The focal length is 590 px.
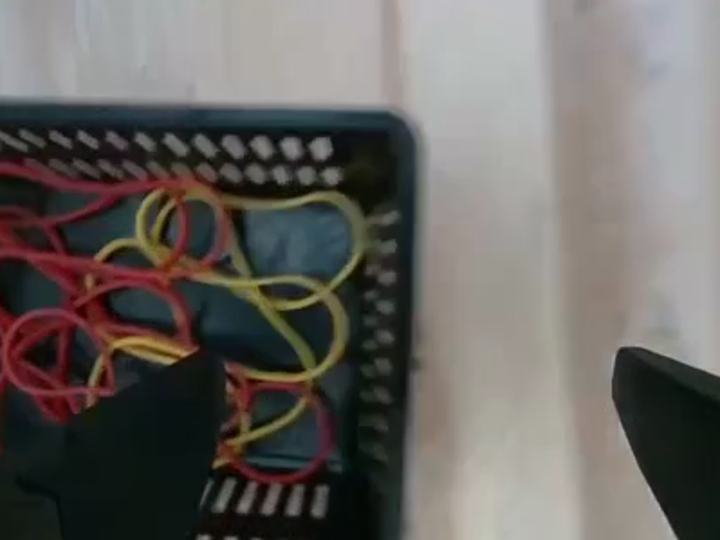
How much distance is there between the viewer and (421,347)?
192mm

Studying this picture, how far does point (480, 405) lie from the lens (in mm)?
192

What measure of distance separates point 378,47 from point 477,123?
0.040m

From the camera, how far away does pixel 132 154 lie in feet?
0.514

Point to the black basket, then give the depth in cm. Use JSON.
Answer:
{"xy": [396, 297], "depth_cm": 14.0}

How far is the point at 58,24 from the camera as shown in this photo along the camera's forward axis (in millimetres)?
191

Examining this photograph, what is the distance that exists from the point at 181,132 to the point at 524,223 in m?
0.109

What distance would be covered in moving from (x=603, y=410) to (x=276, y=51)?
6.25 inches

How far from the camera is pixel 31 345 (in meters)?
0.193

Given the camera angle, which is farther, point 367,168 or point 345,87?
point 345,87

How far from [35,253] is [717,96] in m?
0.225

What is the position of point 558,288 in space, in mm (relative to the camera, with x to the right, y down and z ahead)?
(65, 6, 189)

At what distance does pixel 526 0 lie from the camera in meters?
0.185

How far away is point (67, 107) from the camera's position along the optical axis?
5.40 inches

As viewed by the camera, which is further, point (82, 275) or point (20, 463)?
point (82, 275)

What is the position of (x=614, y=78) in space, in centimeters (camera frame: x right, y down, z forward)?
(8.2, -6.1, 18.5)

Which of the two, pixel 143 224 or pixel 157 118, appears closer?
pixel 157 118

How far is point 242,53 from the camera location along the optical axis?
190 millimetres
